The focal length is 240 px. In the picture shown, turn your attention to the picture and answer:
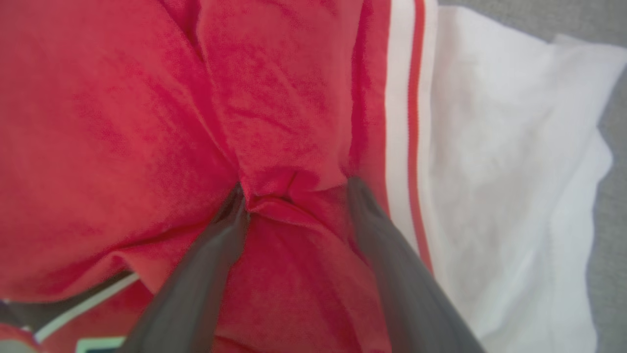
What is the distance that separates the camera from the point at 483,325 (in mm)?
104

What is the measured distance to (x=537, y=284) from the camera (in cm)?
10.3

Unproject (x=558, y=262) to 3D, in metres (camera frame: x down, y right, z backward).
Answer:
(0.042, 0.111, -0.102)

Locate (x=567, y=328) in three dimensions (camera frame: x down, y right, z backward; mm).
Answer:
(75, 121, -104)

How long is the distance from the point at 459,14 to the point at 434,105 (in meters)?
0.041

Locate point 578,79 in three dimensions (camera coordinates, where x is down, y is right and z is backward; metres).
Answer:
(-0.040, 0.118, -0.099)

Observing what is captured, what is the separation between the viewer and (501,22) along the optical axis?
0.330ft

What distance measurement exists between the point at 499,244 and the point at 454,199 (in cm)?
2.9

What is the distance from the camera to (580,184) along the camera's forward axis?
0.100 metres

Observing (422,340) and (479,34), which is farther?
(479,34)

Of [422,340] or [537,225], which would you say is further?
[537,225]

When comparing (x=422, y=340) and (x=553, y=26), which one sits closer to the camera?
(x=422, y=340)

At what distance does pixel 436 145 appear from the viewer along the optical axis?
103mm

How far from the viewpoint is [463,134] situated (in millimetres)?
102

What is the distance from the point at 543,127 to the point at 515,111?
0.014 m

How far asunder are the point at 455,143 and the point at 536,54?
54mm

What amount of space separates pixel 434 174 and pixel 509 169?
0.108 feet

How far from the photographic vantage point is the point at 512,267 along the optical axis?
103 mm

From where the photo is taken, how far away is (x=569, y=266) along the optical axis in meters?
0.102

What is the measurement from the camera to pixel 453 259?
0.341 feet

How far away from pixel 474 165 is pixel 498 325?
2.91 inches
